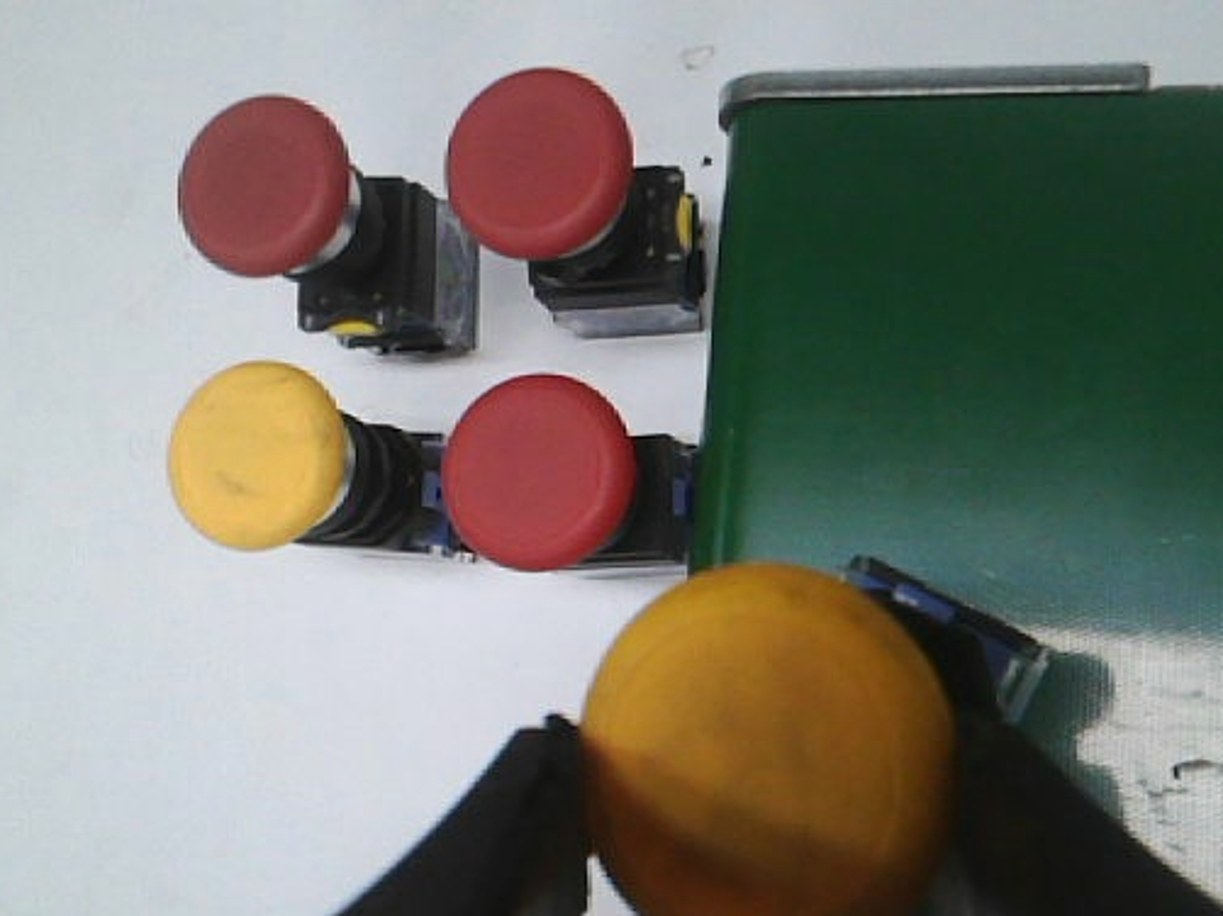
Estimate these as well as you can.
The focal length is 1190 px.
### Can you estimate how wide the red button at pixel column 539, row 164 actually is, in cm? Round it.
Roughly 4 centimetres.

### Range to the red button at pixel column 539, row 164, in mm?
Roughly 233 millimetres.

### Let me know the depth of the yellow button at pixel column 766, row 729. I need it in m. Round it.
Roughly 0.12 metres.

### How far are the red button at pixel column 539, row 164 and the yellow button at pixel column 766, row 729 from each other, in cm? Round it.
Roughly 15 centimetres.

